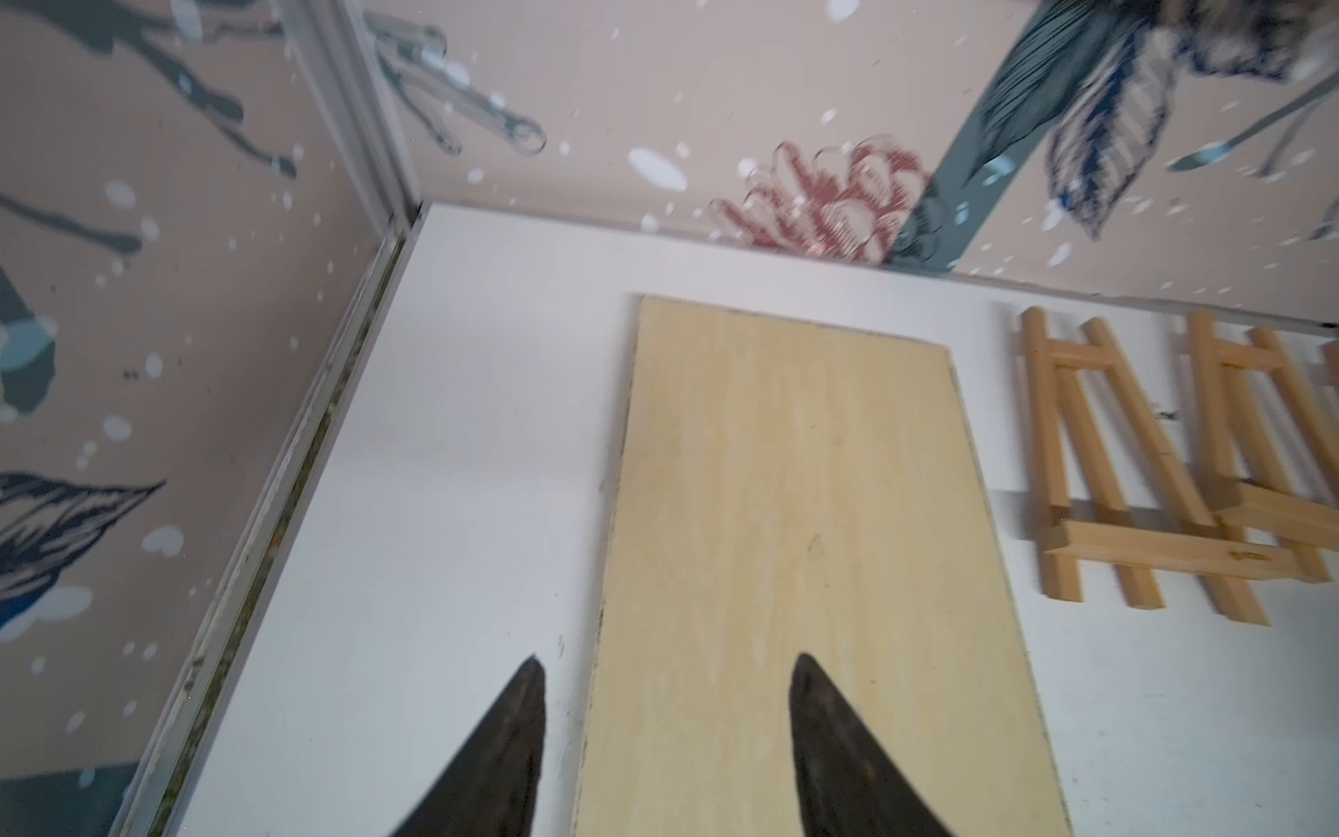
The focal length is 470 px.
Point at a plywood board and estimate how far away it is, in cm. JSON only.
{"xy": [802, 533], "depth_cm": 34.6}
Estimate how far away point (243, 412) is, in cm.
34.8
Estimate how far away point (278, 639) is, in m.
0.291
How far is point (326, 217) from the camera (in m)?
0.419
